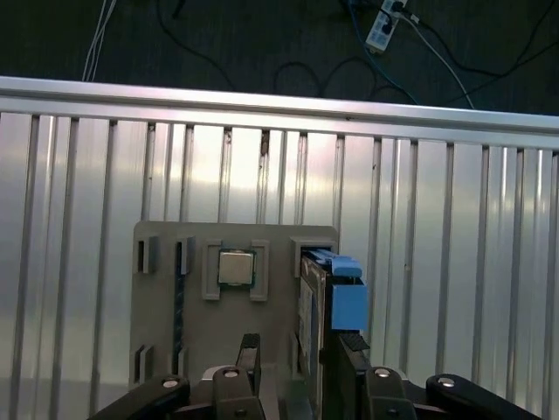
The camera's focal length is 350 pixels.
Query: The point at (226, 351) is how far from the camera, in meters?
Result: about 0.349m
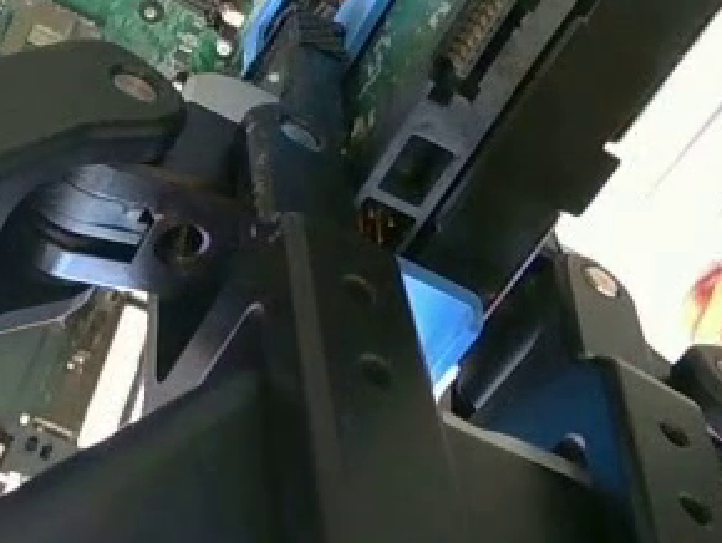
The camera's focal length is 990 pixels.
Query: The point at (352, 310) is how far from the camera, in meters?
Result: about 0.091m
